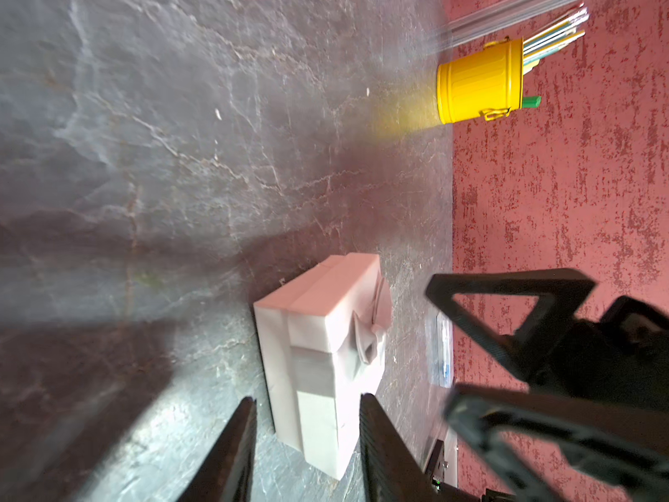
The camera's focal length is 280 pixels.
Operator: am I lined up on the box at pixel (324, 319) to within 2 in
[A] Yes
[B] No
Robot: A
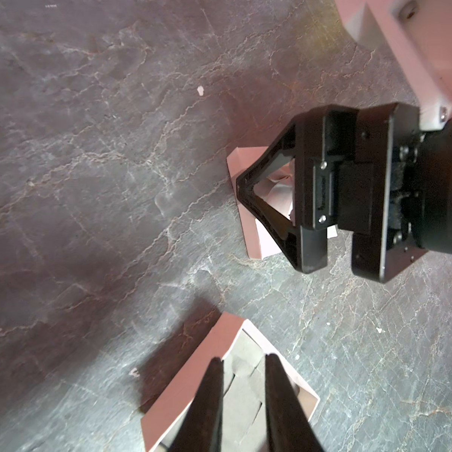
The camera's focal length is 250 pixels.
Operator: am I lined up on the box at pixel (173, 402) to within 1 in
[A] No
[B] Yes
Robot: A
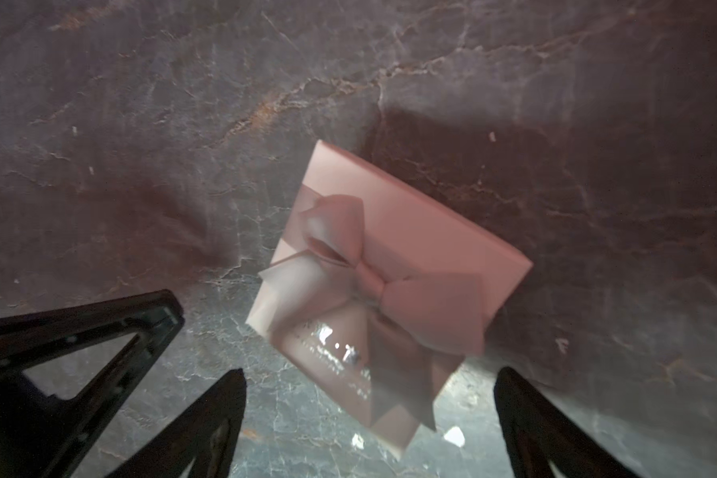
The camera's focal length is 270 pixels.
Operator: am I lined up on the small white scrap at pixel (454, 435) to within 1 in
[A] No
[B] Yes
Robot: A
